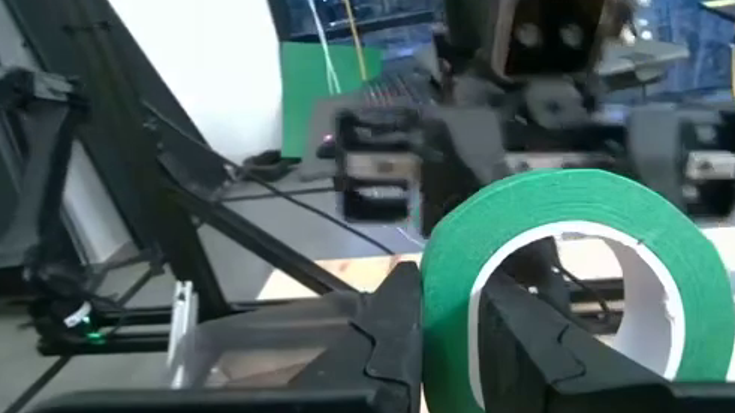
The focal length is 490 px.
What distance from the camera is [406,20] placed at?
3.48 metres

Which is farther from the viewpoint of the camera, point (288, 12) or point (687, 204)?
point (288, 12)

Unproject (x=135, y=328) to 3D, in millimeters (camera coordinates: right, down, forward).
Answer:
(-321, 170, 696)

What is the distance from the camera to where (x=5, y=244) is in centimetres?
66.6

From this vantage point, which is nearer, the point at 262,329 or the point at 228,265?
the point at 262,329

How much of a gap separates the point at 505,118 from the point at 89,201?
274.4 cm

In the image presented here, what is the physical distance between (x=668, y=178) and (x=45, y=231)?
752 millimetres

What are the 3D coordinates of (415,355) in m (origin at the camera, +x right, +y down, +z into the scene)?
(0.007, 0.022, 0.073)

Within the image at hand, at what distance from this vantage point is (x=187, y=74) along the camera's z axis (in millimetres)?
3175

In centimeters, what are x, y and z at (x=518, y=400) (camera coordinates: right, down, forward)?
(2.3, 2.9, 7.1)

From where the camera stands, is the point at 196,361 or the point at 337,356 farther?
the point at 196,361

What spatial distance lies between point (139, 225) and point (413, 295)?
291.9 centimetres

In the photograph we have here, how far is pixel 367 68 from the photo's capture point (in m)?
3.37

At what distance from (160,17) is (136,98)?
294.7cm

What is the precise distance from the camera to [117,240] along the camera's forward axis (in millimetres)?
2701

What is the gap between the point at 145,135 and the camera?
19.70 inches

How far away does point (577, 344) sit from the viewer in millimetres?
66

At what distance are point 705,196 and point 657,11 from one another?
3.70 metres

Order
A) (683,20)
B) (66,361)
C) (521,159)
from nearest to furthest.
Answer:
(521,159), (66,361), (683,20)

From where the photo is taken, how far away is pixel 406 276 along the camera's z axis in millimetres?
96

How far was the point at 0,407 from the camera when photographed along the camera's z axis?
1982 millimetres

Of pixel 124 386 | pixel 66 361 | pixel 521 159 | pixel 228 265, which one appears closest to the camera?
pixel 521 159
